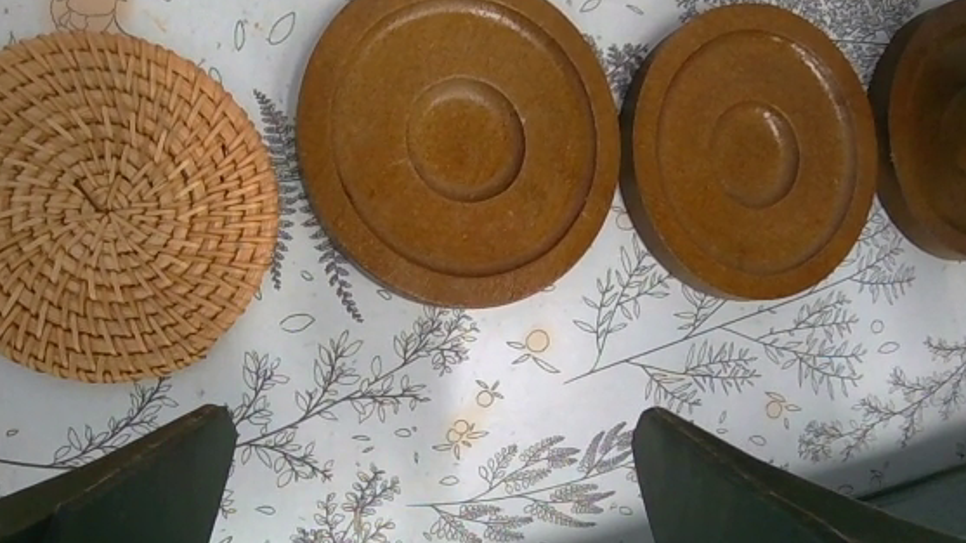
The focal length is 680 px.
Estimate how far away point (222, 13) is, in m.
0.204
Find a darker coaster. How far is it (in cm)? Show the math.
Location: (746, 115)
Opposite edges: (750, 6), (750, 297)
Size in pixels = 297 - 6 = 291 px
True size ≈ 10.7 cm
Distance = focal length × true size / size in pixels = 680 × 10.7 / 291 = 25.0 cm
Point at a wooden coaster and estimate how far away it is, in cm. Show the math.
Location: (456, 115)
Opposite edges: (299, 137), (616, 137)
Size in pixels = 616 - 299 = 317 px
True size ≈ 10.6 cm
Distance = focal length × true size / size in pixels = 680 × 10.6 / 317 = 22.7 cm
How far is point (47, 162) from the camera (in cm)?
18.6
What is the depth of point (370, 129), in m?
0.210
